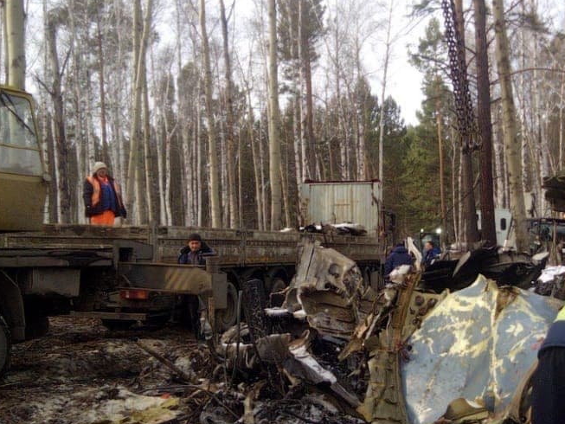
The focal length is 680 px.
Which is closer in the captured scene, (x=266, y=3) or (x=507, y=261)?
(x=507, y=261)

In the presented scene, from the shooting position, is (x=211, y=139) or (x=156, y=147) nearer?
(x=211, y=139)

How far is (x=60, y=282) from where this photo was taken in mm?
7043

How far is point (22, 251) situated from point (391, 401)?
3985mm

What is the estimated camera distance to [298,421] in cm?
521

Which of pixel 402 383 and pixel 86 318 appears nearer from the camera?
pixel 402 383

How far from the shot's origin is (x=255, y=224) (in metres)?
40.1

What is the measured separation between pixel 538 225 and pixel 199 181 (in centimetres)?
1876

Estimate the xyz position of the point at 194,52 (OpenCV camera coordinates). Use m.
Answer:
(-3.64, -6.77, 30.23)

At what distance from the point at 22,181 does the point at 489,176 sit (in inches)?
317

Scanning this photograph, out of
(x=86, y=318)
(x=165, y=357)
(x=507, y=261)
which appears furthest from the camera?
(x=86, y=318)

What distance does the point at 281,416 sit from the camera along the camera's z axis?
5353 mm

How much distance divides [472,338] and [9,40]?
8.36m

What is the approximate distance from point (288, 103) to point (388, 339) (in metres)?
32.0

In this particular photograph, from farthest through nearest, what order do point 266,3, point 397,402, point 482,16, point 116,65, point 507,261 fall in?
point 116,65 > point 266,3 > point 482,16 > point 507,261 > point 397,402

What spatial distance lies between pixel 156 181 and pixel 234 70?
412 inches

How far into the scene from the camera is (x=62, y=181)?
2401cm

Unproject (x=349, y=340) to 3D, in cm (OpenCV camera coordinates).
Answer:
(58, 109, 570)

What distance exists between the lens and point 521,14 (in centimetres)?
1378

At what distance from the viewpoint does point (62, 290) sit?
7.04 metres

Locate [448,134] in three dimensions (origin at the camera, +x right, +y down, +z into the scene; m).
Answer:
(8.43, -3.93, 33.93)

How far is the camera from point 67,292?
7.06 meters

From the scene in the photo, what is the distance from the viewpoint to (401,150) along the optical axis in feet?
134
